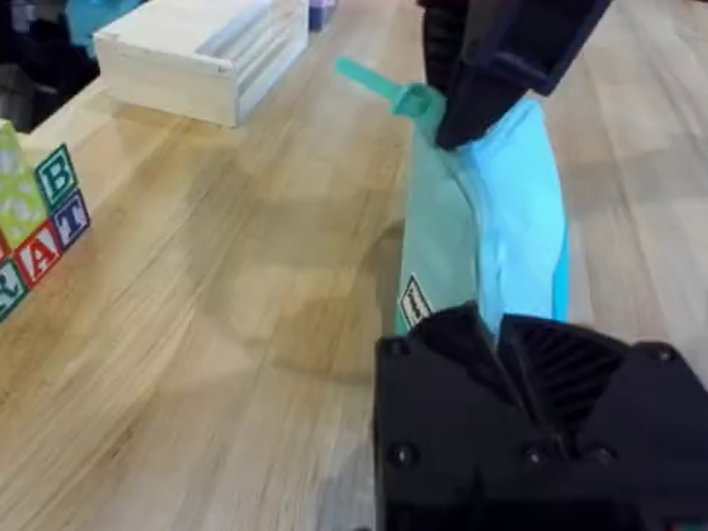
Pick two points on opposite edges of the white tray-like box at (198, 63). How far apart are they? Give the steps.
Physical size ≈ 16.6 cm
Opposite edges: (99, 63), (291, 63)
Size in the image = 291 - 99 = 192 px
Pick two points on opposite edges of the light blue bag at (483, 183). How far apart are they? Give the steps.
Physical size ≈ 7.0 cm
Opposite edges: (407, 201), (557, 167)
Size in the image = sqrt((557 - 407)^2 + (201 - 167)^2) = 154 px
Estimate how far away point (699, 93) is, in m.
0.58
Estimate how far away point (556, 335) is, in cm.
14.2
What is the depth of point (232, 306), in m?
0.30
